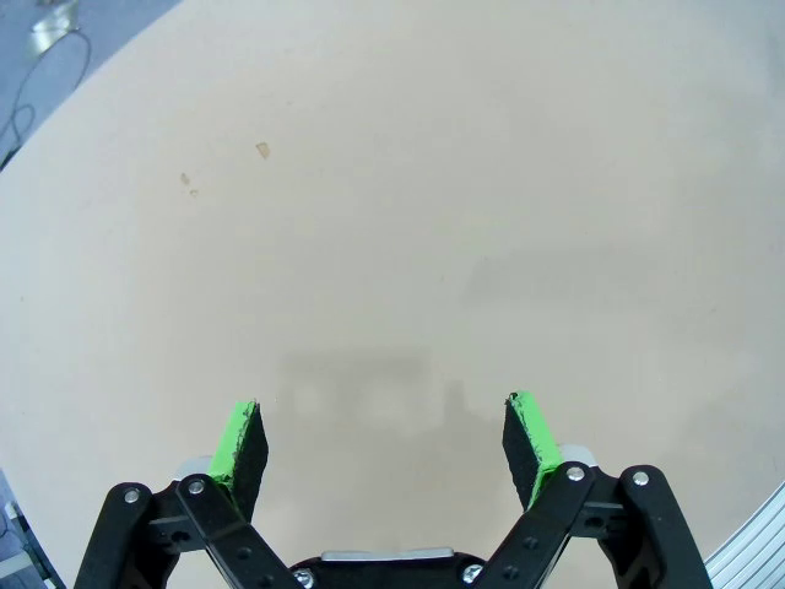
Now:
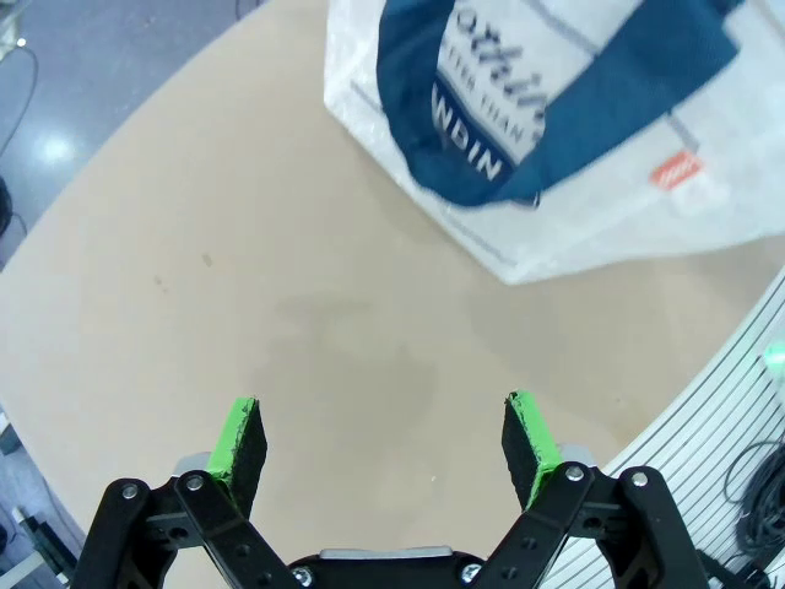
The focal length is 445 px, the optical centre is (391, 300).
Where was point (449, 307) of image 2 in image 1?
[619, 245]
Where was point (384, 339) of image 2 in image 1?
[525, 283]
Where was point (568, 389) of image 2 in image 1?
[753, 382]
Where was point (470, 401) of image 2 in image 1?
[639, 392]
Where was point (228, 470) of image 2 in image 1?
on the gripper
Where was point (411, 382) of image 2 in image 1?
[560, 355]
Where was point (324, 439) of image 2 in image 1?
[410, 442]
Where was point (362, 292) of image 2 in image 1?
[496, 209]
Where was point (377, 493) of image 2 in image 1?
[482, 535]
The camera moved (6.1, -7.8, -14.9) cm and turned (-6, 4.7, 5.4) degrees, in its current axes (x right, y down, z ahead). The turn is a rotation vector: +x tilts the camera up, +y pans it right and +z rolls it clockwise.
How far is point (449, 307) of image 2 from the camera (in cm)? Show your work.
In image 1: (619, 245)
Lens distortion: too large to triangulate
Estimated depth ≈ 39.9 cm
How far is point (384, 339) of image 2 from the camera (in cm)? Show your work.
In image 1: (525, 283)
Lens distortion: small
Without the rotation = (525, 283) rotated by (6, -4.7, -5.4) degrees = (483, 226)
Shift in y = 226 - 339 = -113 px
Pixels from centre = 226 - 300 = -74 px
Depth = (focal length * move down - pixels from centre * move ahead) / shift = (445 * (-7.8) - (-74) * (-14.9)) / (-113) = (-3471 - 1102.6) / (-113) = -4573.6 / (-113) = 40.5 cm
